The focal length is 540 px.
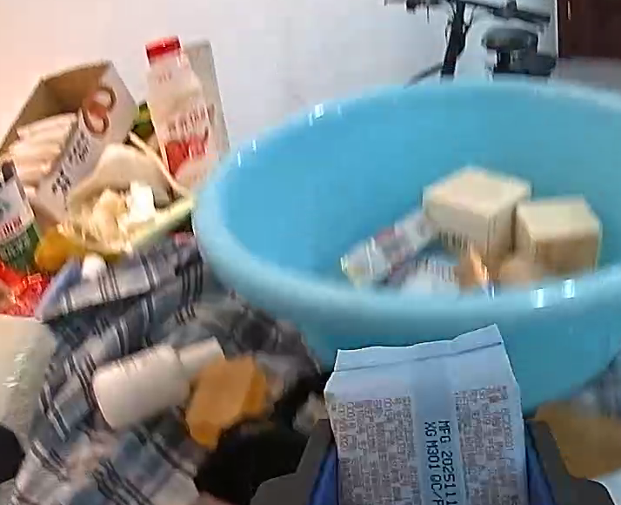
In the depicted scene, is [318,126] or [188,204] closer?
[318,126]

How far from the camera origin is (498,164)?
1.309ft

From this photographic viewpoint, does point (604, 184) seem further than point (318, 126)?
No

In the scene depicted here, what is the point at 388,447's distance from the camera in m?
0.10

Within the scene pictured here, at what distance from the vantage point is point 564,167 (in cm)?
36.2

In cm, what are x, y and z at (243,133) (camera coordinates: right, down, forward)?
(-17.3, -29.4, 131.1)

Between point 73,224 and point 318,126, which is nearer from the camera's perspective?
point 318,126

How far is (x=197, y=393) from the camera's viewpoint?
0.32 metres

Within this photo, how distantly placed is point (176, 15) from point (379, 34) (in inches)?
32.96

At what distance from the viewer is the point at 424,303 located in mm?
178

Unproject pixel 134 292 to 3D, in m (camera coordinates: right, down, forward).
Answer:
(-0.142, 0.029, 0.410)

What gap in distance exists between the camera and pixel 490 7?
125.1 cm

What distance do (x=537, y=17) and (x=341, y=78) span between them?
1.994 ft

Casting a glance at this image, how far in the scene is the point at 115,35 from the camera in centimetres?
95.9

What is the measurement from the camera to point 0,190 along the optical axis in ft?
1.55

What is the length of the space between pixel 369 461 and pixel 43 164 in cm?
58.0

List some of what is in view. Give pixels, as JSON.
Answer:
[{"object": "blue plastic basin", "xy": [276, 266]}]

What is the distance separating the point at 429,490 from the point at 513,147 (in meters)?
0.35
